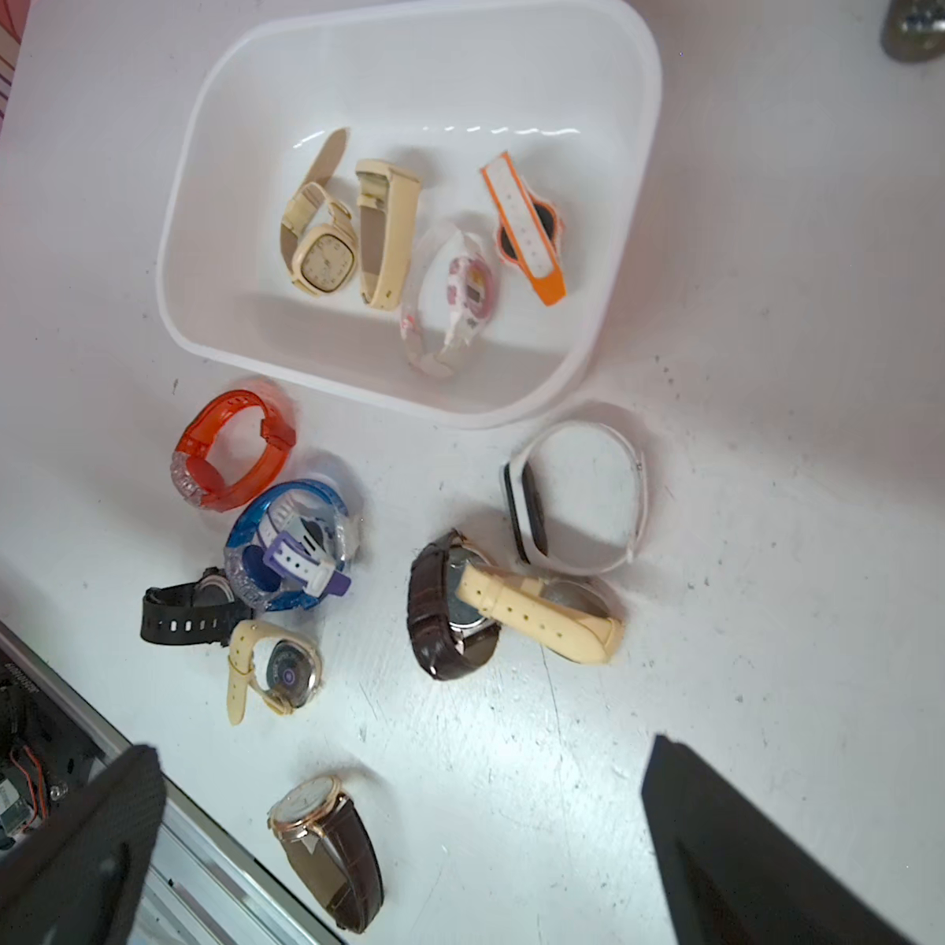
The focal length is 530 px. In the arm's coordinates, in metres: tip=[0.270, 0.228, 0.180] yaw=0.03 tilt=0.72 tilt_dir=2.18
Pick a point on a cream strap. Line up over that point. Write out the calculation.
Cream strap: pixel (497, 613)
Spot straight below the gripper: (556, 644)
Gap right in the picture ≈ -0.024 m
Gap up in the picture ≈ 0.011 m
Picture right, in the arm's axes = (cos(yaw), sin(yaw)) = (cos(0.03), sin(0.03)) = (1.000, 0.030)
Picture up, in the arm's axes = (-sin(yaw), cos(yaw)) = (-0.030, 1.000)
Move = gap right × picture right + gap up × picture up = -0.024 × (1.000, 0.030) + 0.011 × (-0.030, 1.000) = (-0.024, 0.010) m
Goal = tip + move = (0.270, 0.228) + (-0.024, 0.010) = (0.246, 0.238) m
Distance to move = √((-0.024)² + 0.010²) = 0.026 m
Lined up already (within 0.02 m)? 0.026 ≥ 0.02, so no
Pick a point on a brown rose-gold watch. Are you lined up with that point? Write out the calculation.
Brown rose-gold watch: pixel (327, 850)
Spot straight below the gripper: (556, 644)
Gap right in the picture ≈ -0.122 m
Gap up in the picture ≈ -0.108 m
Picture right, in the arm's axes = (cos(yaw), sin(yaw)) = (cos(0.03), sin(0.03)) = (1.000, 0.030)
Picture up, in the arm's axes = (-sin(yaw), cos(yaw)) = (-0.030, 1.000)
Move = gap right × picture right + gap up × picture up = -0.122 × (1.000, 0.030) + (-0.108) × (-0.030, 1.000) = (-0.119, -0.112) m
Goal = tip + move = (0.270, 0.228) + (-0.119, -0.112) = (0.151, 0.116) m
Distance to move = √((-0.119)² + (-0.112)²) = 0.163 m
Lined up (within 0.02 m)? 0.163 ≥ 0.02, so no
